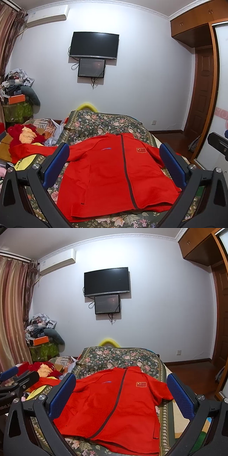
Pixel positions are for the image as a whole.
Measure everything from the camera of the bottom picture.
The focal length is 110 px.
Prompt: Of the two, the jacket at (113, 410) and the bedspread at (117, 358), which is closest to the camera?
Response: the jacket

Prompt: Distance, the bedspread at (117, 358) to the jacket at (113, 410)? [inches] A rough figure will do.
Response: 22 in

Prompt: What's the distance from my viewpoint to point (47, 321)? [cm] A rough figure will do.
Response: 165 cm

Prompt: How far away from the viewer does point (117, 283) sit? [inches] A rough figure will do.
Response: 58 in

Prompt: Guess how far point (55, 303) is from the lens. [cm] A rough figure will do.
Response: 174 cm

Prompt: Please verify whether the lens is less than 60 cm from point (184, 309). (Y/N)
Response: N

